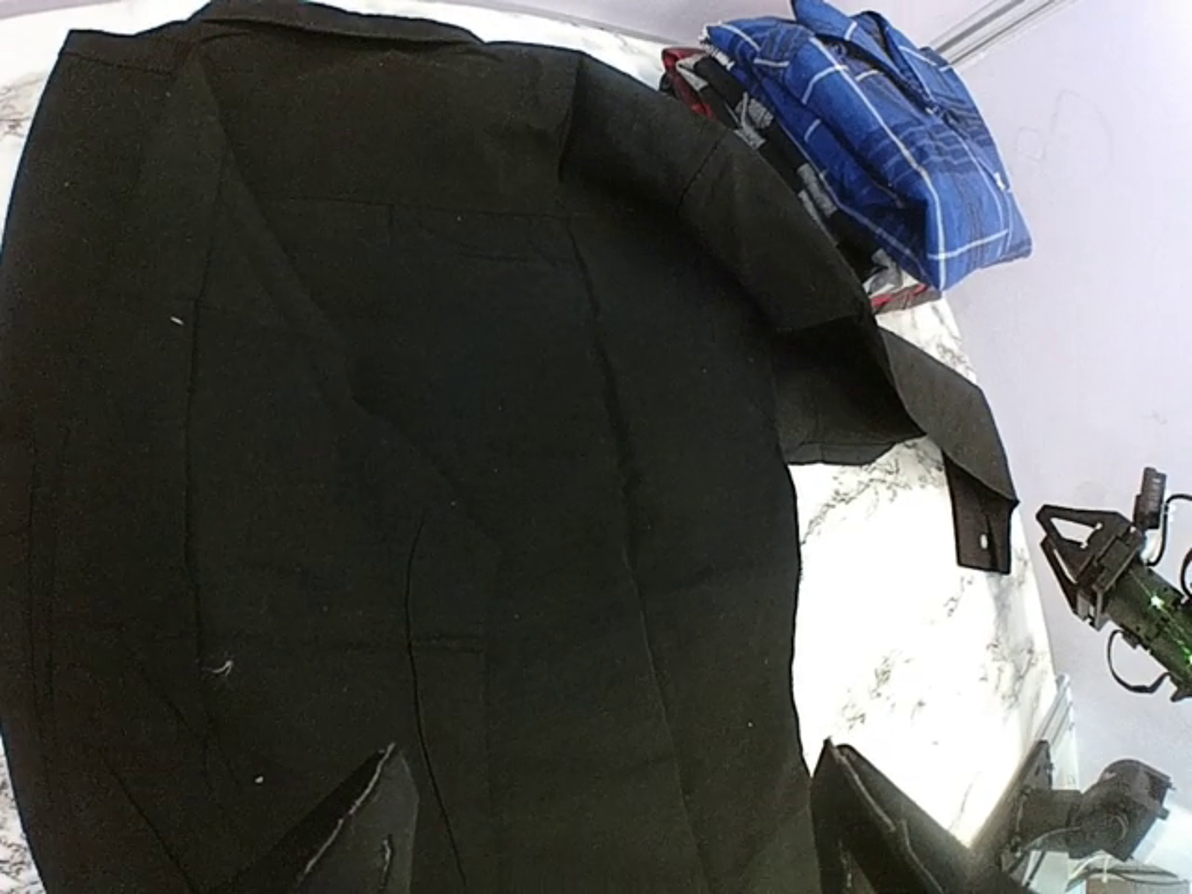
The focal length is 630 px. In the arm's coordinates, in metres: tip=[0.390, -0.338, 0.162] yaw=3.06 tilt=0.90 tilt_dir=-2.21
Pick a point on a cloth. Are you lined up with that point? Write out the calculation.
Cloth: at (883, 116)
Spot straight below the gripper: (398, 707)
Error right in the image ≈ 0.188 m
Error up in the image ≈ 0.281 m
Image right, in the arm's axes = (cos(yaw), sin(yaw)) = (cos(3.06), sin(3.06)) = (-0.997, 0.082)
Image up, in the arm's axes = (-sin(yaw), cos(yaw)) = (-0.082, -0.997)
Move = error right · image right + error up · image up = 0.188 · (-0.997, 0.082) + 0.281 · (-0.082, -0.997) = (-0.210, -0.265) m
Target = tip + move = (0.390, -0.338) + (-0.210, -0.265) = (0.180, -0.603) m
Distance to move = √((-0.210)² + (-0.265)²) = 0.338 m
Lined up (within 0.02 m)? 0.338 ≥ 0.02, so no
